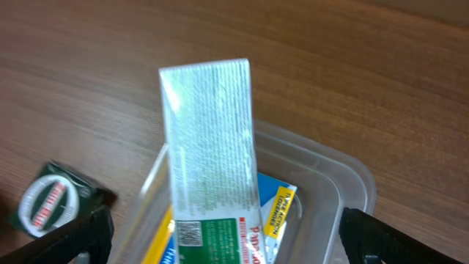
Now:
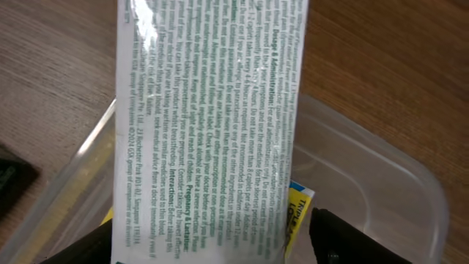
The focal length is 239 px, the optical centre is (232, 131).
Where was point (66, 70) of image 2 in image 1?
[126, 125]
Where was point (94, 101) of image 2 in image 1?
[146, 143]
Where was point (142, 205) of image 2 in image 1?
[184, 189]
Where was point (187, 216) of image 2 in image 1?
[205, 192]
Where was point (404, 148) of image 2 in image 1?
[391, 145]
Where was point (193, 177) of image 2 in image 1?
[205, 173]
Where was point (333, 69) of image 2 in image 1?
[319, 91]
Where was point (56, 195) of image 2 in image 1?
[129, 210]
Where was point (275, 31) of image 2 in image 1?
[235, 97]
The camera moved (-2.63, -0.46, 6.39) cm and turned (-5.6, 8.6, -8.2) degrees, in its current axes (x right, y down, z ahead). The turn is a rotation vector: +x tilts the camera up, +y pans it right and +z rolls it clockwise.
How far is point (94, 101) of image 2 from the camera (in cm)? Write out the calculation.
Match in image 1: (146, 143)
Lens distortion: small
With the camera's turn undone = (146, 143) rotated by (5.6, -8.6, 8.2) degrees = (103, 104)
Disparity in x = 103 - 94 = 9 px, too small to triangulate
Estimated depth ≈ 18.0 cm
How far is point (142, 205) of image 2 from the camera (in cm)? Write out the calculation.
Match in image 1: (184, 189)
Lens distortion: small
With the camera's turn undone = (184, 189) rotated by (5.6, -8.6, 8.2) degrees = (140, 157)
Disparity in y = 157 - 205 = -48 px
Pixels from centre = 157 - 131 = 26 px
Depth = (focal length * move down - pixels from centre * move ahead) / disparity = (239 * (-0.46) - 26 * 6.39) / (-48) = (-109.94 - 166.14) / (-48) = -276.08 / (-48) = 5.8 cm
